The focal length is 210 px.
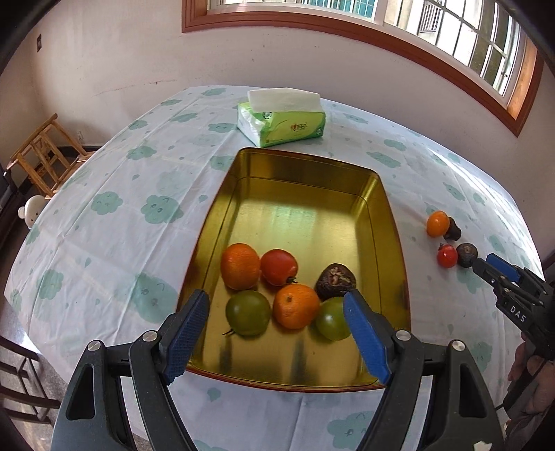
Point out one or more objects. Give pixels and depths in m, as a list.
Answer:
- red tomato (279, 267): 0.180 m
- gold tin (382, 194): 0.220 m
- dark wrinkled fruit (335, 277): 0.183 m

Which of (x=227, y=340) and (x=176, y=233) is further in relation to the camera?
(x=176, y=233)

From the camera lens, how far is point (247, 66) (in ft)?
2.092

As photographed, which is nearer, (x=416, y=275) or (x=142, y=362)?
(x=142, y=362)

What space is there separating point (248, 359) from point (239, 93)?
0.596 m

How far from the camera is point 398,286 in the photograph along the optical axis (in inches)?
6.48

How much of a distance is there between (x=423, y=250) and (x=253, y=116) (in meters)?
0.317

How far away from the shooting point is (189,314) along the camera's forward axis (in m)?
0.087

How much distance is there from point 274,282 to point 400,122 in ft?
2.735

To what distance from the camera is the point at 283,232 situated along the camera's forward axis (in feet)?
0.763

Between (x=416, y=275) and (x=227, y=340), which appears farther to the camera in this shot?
(x=416, y=275)

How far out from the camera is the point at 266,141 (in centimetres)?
31.3

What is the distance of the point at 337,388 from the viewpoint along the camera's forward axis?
0.110m

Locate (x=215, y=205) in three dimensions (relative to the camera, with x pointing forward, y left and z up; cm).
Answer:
(18.9, 5.5, 2.7)

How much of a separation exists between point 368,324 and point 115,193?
34.2cm

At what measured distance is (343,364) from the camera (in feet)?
0.516

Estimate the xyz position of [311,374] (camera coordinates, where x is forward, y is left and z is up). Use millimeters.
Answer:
(152, -30, -117)

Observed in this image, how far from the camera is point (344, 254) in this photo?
22.4cm
